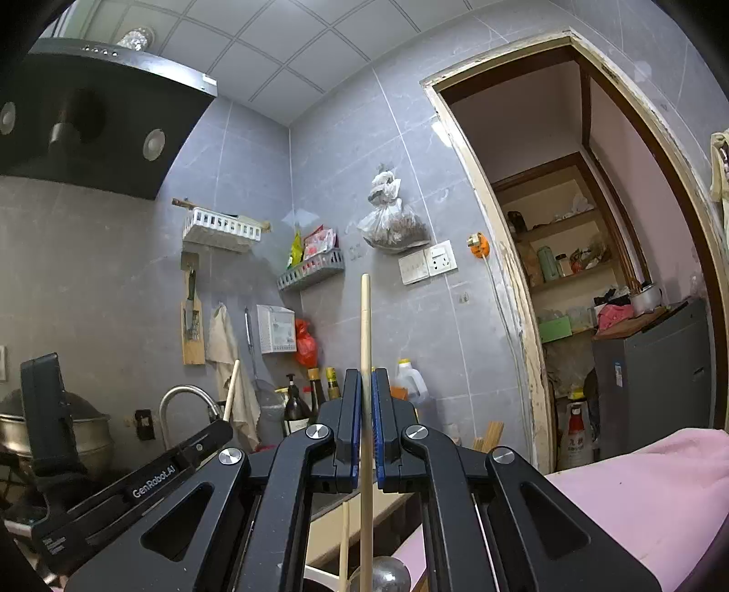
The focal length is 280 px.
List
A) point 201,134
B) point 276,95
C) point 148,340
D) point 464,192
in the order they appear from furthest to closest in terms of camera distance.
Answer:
point 276,95, point 201,134, point 464,192, point 148,340

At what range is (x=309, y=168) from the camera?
117.7 cm

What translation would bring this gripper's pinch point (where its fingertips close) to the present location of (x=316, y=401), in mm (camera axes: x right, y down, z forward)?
(-127, 238, 621)

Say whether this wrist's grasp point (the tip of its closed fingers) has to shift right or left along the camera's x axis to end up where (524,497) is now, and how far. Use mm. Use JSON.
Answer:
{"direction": "right", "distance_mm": 42}

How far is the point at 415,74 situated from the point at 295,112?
71.3 cm

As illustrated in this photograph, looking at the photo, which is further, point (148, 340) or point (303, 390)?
point (303, 390)

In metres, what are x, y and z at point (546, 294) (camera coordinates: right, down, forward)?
(1.300, -0.065, 1.656)

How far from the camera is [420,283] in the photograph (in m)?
0.804

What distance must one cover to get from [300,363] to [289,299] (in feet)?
0.831

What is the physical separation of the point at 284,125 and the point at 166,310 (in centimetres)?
123.1

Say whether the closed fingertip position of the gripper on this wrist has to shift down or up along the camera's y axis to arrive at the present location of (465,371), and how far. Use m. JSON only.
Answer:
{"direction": "down", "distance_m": 0.145}

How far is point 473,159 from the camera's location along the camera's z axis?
730mm

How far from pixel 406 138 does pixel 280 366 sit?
92.8cm

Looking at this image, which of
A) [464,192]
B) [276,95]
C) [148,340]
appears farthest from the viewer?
[276,95]

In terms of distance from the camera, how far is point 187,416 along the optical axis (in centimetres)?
63.2

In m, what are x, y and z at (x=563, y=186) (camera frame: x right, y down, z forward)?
(1.540, -0.894, 1.588)

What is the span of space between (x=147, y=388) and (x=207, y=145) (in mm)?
937

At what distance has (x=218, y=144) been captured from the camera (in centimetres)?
93.4

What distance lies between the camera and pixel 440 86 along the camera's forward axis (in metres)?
0.827

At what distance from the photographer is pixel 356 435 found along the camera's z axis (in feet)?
0.264

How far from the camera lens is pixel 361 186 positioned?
0.976 m

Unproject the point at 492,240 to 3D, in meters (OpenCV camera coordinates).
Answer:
(0.355, -0.172, 0.689)

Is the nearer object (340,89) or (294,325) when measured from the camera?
(294,325)

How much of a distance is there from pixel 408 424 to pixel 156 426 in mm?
768

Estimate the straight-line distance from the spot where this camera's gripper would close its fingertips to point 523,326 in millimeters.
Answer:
644

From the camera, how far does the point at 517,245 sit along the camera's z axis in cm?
178.0

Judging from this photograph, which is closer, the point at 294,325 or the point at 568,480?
the point at 568,480
